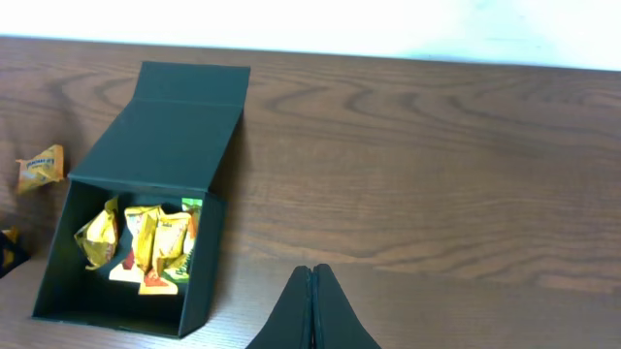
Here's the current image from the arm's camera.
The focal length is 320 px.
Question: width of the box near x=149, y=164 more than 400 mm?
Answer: no

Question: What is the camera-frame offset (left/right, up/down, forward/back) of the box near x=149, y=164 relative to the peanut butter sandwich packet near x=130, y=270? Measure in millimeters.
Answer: right by 27 mm, up by 152 mm, forward by 2 mm

